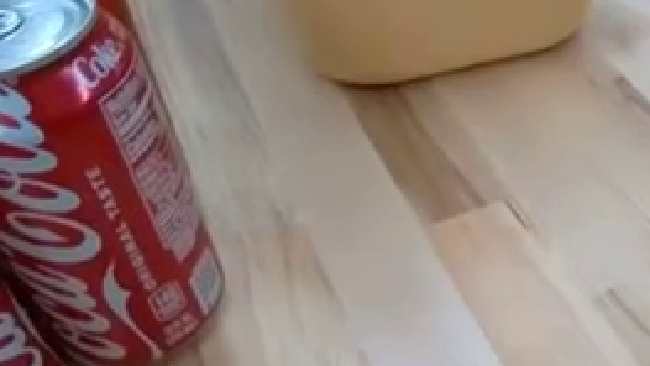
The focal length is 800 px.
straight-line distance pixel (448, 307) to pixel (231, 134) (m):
0.149
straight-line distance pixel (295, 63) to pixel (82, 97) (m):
0.211
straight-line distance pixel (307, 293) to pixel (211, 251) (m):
0.041
